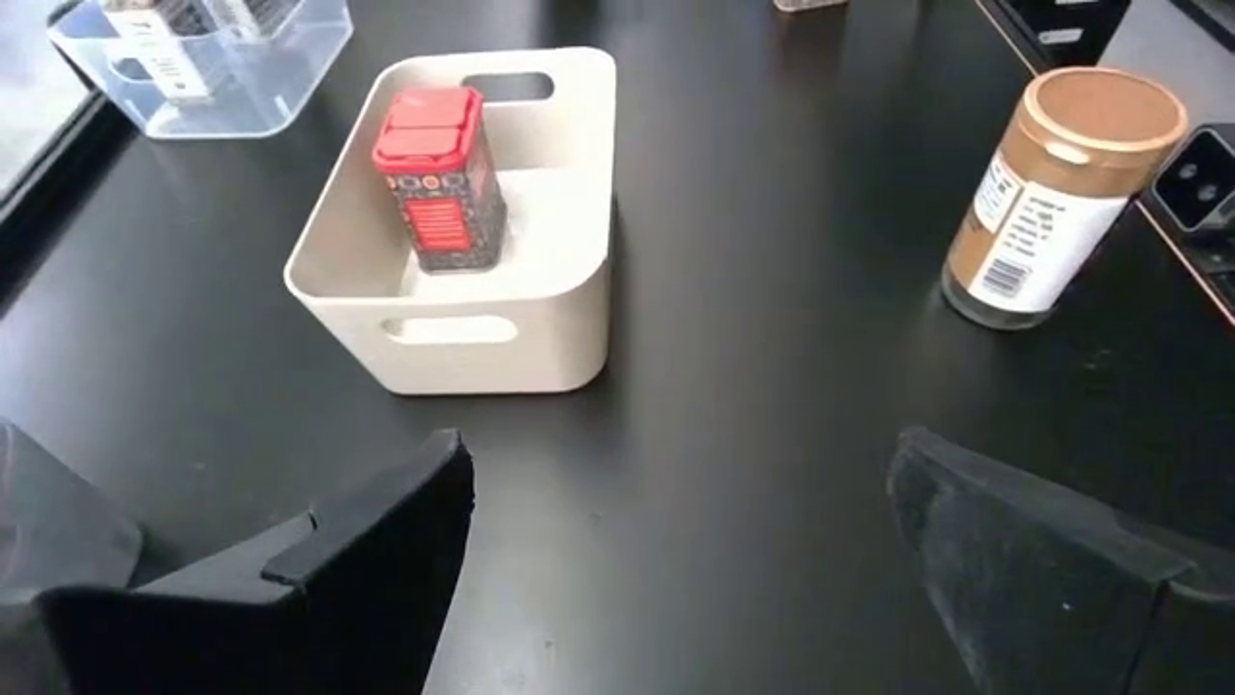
- What gripper opening do I need for the brown-topped jar located at 1095,132?
- 5.8 cm
